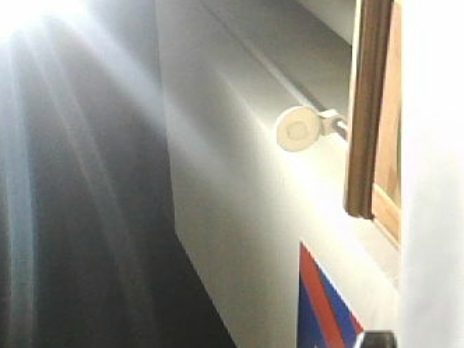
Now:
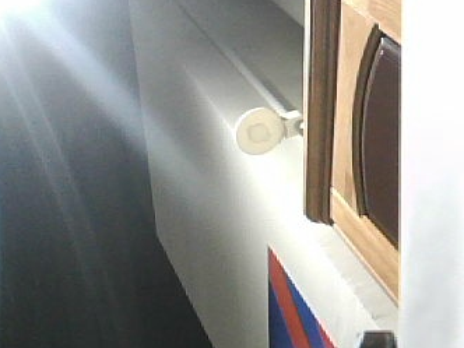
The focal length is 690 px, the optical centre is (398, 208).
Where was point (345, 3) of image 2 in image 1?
[397, 5]
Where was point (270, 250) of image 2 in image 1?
[302, 245]
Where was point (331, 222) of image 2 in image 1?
[372, 217]
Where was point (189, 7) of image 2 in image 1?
[216, 8]
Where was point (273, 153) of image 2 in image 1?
[310, 150]
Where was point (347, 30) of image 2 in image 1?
[398, 30]
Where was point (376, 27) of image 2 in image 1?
hidden
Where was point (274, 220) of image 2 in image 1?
[309, 215]
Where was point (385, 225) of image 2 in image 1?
hidden
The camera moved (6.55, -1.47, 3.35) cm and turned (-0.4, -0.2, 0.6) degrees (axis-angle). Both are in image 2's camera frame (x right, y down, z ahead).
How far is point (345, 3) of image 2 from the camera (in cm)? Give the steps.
Same point in image 1: (397, 5)
Lens distortion: small
Corrected for the turn = (397, 5) rotated by (0.4, 0.2, -0.6) degrees = (397, 0)
Disparity in x = 397 - 345 = 52 px
Pixels from centre = 397 - 398 = -1 px
Depth = (focal length · move right - pixels from centre · move ahead) / disparity = (690 · 6.55 - (-1) · 3.35) / 52 = (4519.5 - (-3.35)) / 52 = 4522.85 / 52 = 87.0 cm
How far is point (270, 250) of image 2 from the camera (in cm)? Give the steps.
Same point in image 1: (302, 245)
Lens distortion: small
Corrected for the turn = (302, 245) rotated by (0.4, 0.2, -0.6) degrees = (305, 241)
Disparity in x = 305 - 270 = 35 px
Pixels from centre = 305 - 398 = -93 px
Depth = (focal length · move right - pixels from centre · move ahead) / disparity = (690 · 6.55 - (-93) · 3.35) / 35 = (4519.5 - (-311.55)) / 35 = 4831.05 / 35 = 138.0 cm
